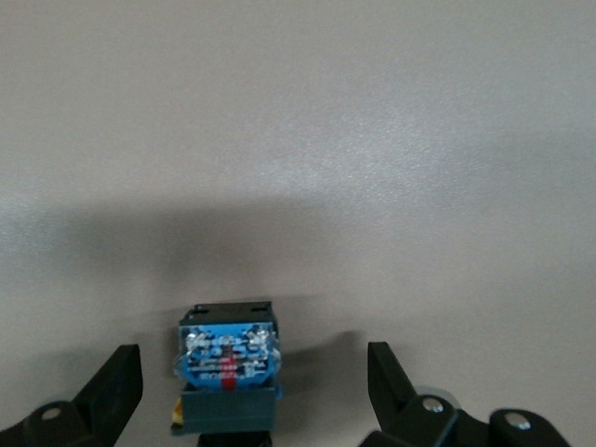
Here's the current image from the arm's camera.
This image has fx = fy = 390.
From where this photo was taken, how far away is the button at (228,360)?
Answer: 13.3 cm
How far sideways must you move the gripper to be aligned with the button at (228,360)?
Answer: 0.7 cm to the left
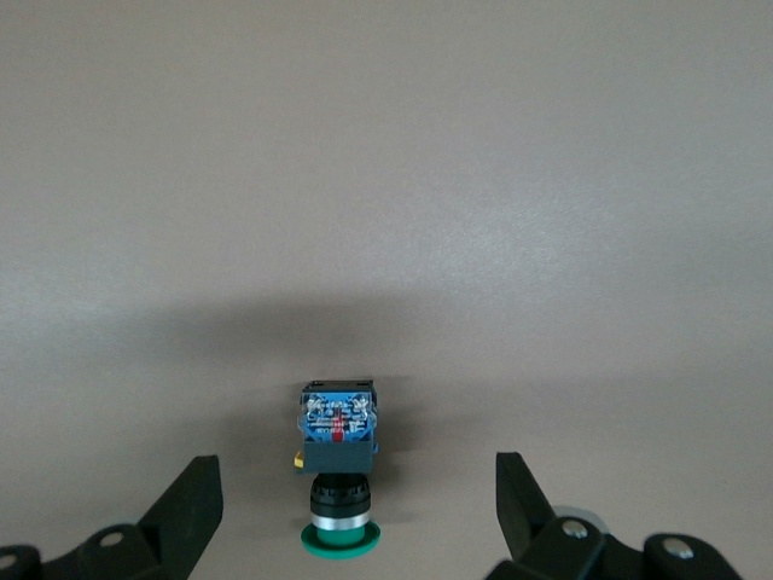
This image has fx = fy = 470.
From where this photo was taken, how far away is the button at (339,450)?
Answer: 21.4 cm
How far sideways must you move the gripper to be aligned with the button at (339,450)?
Answer: 1.1 cm to the left
